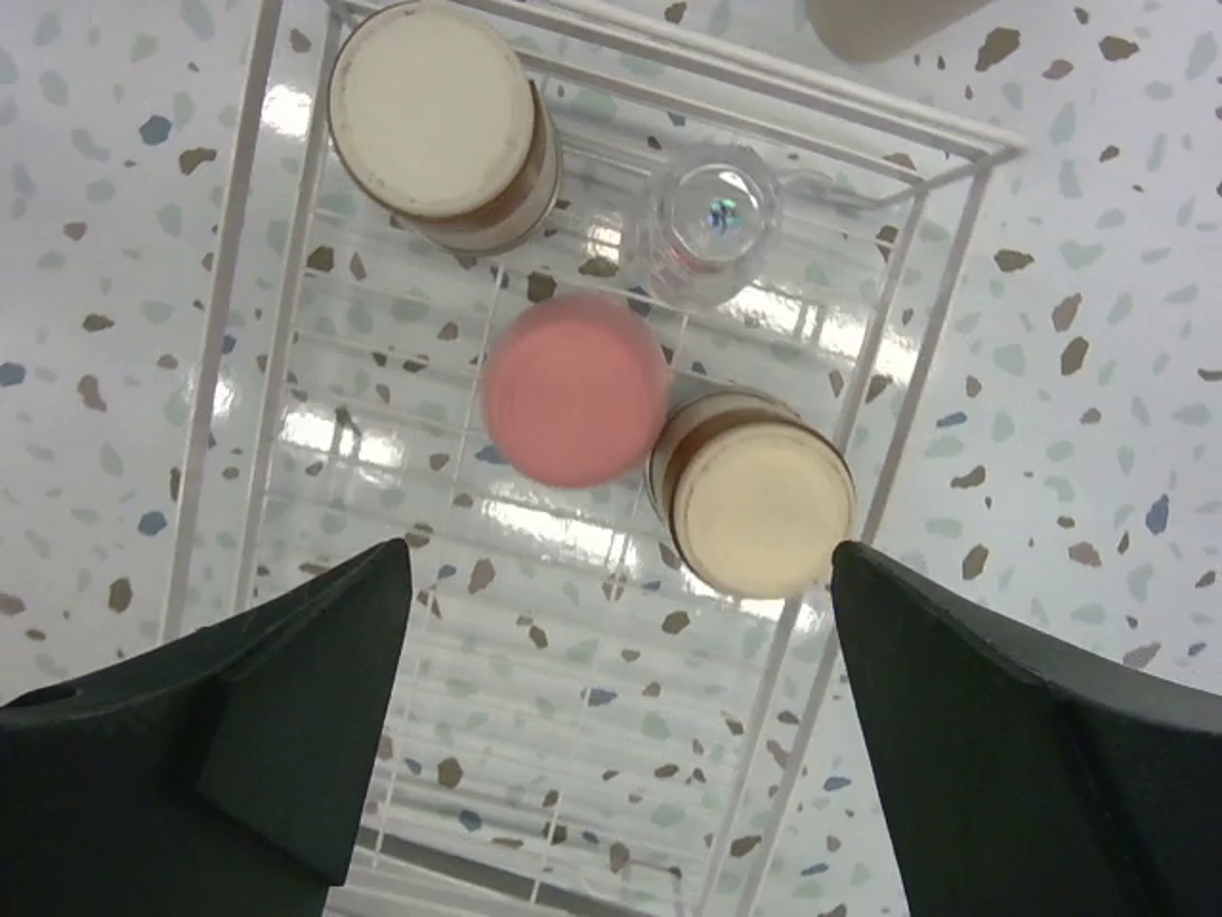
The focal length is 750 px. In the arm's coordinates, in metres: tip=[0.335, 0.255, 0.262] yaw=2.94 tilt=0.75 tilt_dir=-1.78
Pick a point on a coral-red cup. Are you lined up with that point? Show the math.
Coral-red cup: at (575, 373)
Where the gripper would land if lowered straight down: (618, 489)
Gap right in the image ≈ -0.014 m
Gap up in the image ≈ 0.037 m
Image right, in the arm's axes = (cos(yaw), sin(yaw)) = (cos(2.94), sin(2.94)) = (-0.980, 0.200)
Image up, in the arm's axes = (-sin(yaw), cos(yaw)) = (-0.200, -0.980)
Move = gap right × image right + gap up × image up = -0.014 × (-0.980, 0.200) + 0.037 × (-0.200, -0.980) = (0.006, -0.039) m
New position = tip + move = (0.335, 0.255) + (0.006, -0.039) = (0.341, 0.216) m
Distance to move = √(0.006² + (-0.039)²) = 0.039 m
Lined up (within 0.02 m)? 0.039 ≥ 0.02, so no
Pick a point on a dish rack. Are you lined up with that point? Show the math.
Dish rack: at (583, 755)
Where the gripper would land if lowered straight down: (618, 489)
Gap right in the image ≈ -0.020 m
Gap up in the image ≈ -0.177 m
Image right, in the arm's axes = (cos(yaw), sin(yaw)) = (cos(2.94), sin(2.94)) = (-0.980, 0.200)
Image up, in the arm's axes = (-sin(yaw), cos(yaw)) = (-0.200, -0.980)
Move = gap right × image right + gap up × image up = -0.020 × (-0.980, 0.200) + (-0.177) × (-0.200, -0.980) = (0.055, 0.169) m
New position = tip + move = (0.335, 0.255) + (0.055, 0.169) = (0.390, 0.424) m
Distance to move = √(0.055² + 0.169²) = 0.178 m
Lined up (within 0.02 m)? 0.178 ≥ 0.02, so no
